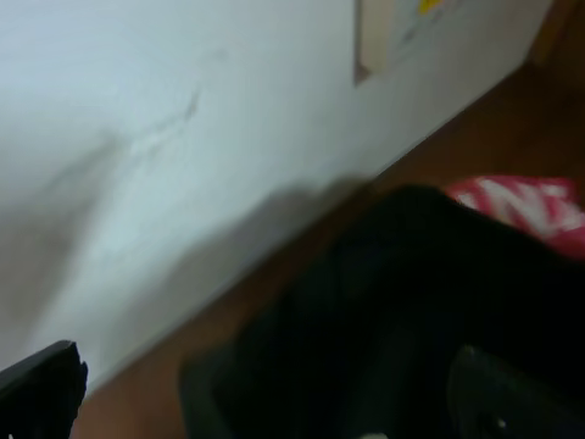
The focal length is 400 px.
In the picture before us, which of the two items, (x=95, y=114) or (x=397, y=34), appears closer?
(x=95, y=114)

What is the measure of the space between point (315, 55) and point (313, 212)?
6.05 inches

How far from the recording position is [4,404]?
6.4 cm

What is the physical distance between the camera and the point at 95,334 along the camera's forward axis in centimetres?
26.4

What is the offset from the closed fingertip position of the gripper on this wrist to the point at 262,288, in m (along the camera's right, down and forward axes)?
(-0.018, 0.022, 0.232)

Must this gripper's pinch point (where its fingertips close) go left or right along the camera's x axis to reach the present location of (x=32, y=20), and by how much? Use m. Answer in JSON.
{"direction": "left", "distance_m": 0.073}

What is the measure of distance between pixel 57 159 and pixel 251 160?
0.109 metres

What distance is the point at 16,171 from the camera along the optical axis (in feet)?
0.478

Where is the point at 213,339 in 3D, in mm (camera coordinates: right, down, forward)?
(-63, 95, 311)

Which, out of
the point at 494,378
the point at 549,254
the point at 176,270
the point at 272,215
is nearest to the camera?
the point at 494,378

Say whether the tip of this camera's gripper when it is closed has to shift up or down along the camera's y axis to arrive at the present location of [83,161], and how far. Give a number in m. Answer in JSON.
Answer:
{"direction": "up", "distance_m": 0.059}

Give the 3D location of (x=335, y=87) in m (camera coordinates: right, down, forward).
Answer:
(0.025, -0.079, 0.237)

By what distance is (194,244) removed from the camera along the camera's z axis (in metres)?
0.262

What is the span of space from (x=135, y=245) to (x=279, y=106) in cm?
11.5

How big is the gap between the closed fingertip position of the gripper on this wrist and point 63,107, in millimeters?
118

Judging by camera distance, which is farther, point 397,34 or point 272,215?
point 272,215

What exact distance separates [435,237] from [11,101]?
179mm

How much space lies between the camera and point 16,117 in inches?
5.19

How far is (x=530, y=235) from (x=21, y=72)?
21.2 cm

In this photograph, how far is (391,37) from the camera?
0.718 ft

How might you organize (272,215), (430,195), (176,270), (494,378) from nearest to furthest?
(494,378)
(430,195)
(176,270)
(272,215)

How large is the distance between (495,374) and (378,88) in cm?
22.0

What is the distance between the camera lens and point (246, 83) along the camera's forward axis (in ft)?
0.623

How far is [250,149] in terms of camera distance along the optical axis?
0.228 meters

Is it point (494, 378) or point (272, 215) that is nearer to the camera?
point (494, 378)

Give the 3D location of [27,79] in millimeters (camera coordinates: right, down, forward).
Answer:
(-89, -47, 126)

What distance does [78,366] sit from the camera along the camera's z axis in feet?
0.298
